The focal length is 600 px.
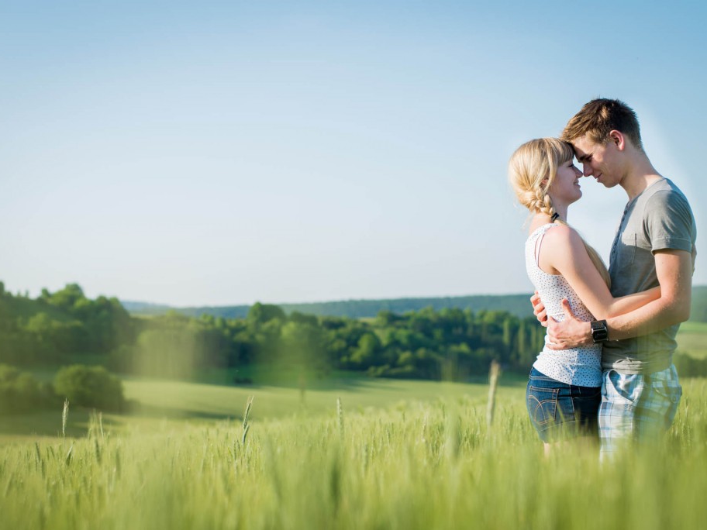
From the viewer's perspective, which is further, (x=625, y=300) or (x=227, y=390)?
(x=227, y=390)

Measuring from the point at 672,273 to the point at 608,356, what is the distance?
0.57 metres

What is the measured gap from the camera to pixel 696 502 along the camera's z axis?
1.48 m

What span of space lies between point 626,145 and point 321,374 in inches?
107

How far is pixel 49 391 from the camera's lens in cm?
2779

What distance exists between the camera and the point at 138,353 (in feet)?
122

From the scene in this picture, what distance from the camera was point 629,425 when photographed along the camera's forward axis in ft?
10.3

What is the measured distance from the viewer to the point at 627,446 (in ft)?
6.80

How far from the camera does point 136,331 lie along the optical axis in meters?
38.7

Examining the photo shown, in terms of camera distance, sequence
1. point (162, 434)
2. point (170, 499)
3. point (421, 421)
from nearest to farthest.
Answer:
point (170, 499)
point (162, 434)
point (421, 421)

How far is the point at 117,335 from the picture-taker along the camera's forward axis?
37.9 meters

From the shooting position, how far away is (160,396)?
3155 cm

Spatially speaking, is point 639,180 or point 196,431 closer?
point 639,180

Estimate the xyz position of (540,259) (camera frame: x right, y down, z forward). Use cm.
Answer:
(104, -3, 335)

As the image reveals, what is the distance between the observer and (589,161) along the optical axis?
3632 millimetres

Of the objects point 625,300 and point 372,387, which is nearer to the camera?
point 625,300

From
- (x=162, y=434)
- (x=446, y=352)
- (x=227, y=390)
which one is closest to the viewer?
(x=446, y=352)

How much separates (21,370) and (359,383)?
18.2 metres

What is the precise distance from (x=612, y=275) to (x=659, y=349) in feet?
1.60

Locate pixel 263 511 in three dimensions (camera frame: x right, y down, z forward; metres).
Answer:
(-0.24, 0.66, 1.59)

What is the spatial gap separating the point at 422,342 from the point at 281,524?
42578 mm

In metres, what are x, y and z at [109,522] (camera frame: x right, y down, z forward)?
(-0.65, 0.69, 1.58)

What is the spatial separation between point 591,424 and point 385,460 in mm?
1419
